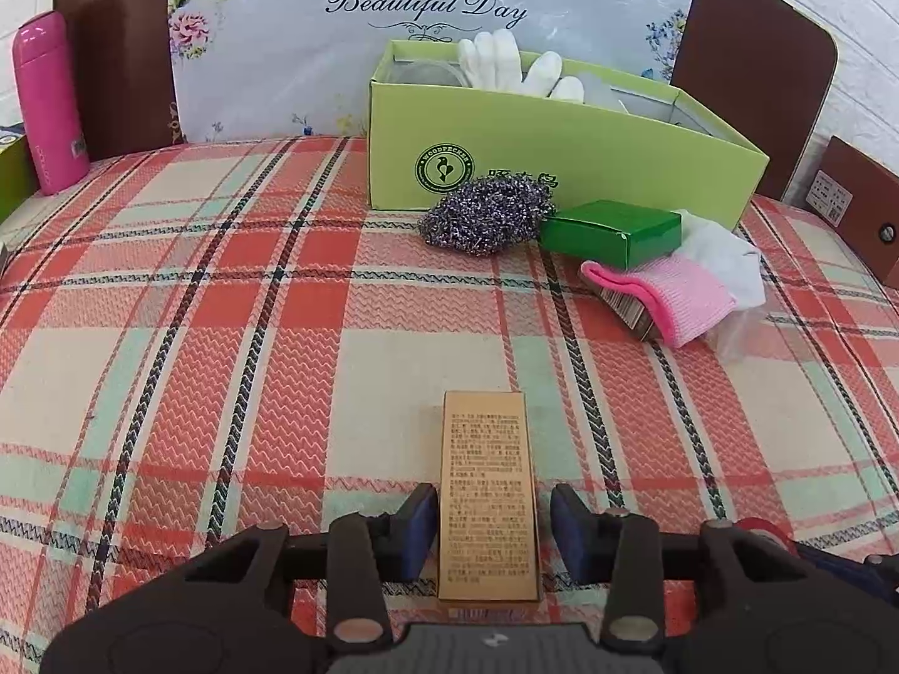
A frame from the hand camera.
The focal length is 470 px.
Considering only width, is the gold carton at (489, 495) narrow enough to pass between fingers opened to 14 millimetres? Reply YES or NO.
NO.
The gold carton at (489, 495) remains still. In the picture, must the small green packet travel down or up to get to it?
Down.
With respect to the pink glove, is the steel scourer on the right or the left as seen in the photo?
Left.
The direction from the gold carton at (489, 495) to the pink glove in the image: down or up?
Up.
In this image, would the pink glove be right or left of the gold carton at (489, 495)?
Right.
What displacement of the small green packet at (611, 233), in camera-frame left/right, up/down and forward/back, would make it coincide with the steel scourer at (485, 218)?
Left by 63 millimetres, then up by 16 millimetres, then forward by 26 millimetres.
